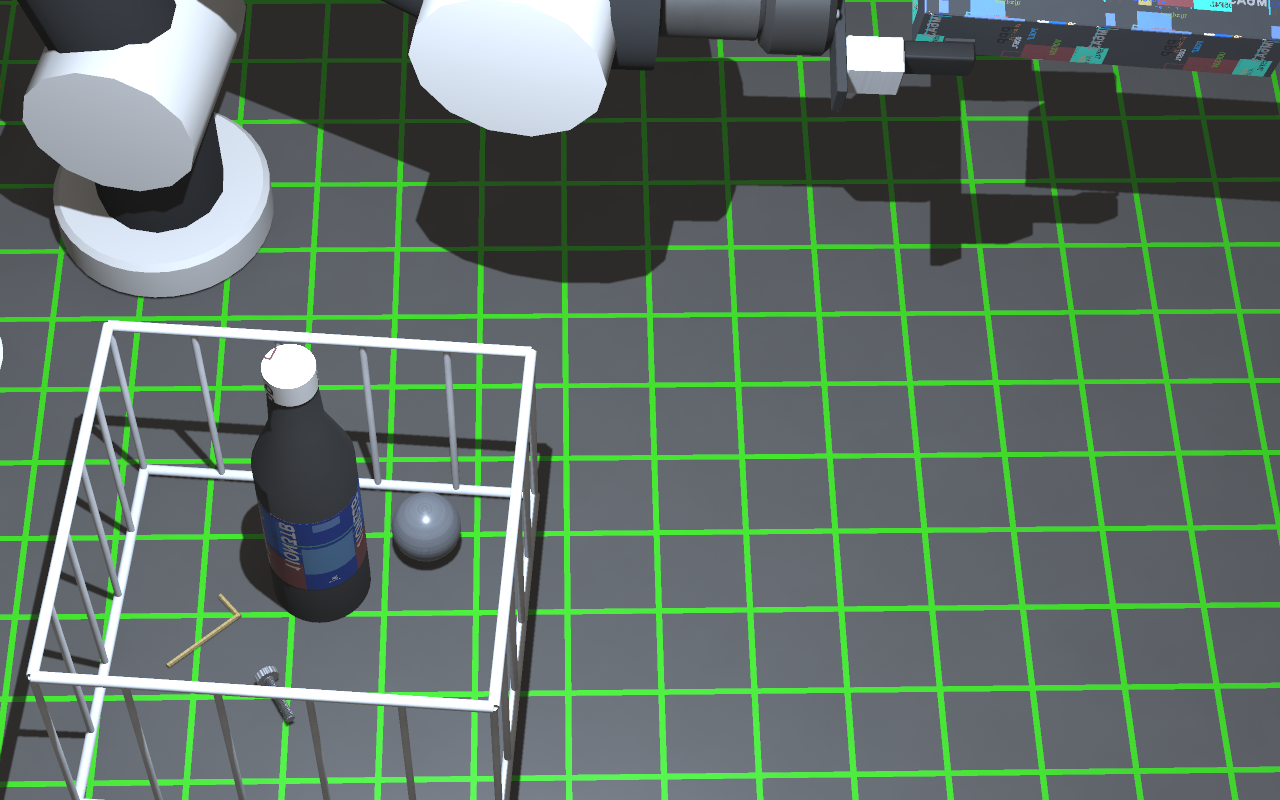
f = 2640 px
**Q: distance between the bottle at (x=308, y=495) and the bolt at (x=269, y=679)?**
Straight line: 0.14 m.

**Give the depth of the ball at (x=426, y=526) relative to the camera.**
The camera is 1.61 m from the ball at (x=426, y=526).

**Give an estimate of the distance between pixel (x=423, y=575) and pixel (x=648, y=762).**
Estimated: 0.19 m.

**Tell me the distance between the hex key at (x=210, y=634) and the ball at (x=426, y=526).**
Around 0.15 m.

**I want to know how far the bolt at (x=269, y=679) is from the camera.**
It's roughly 1.58 m from the lens.

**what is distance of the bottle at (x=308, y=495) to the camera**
1.50 m, roughly.

